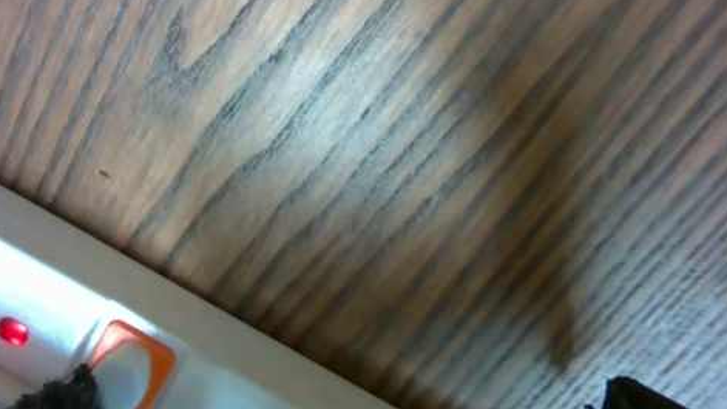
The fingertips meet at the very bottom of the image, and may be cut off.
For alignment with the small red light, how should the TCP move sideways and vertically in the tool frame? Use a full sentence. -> The offset is 69 mm to the left and 10 mm up.
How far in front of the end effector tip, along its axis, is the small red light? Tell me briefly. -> 8 mm from the fingertips.
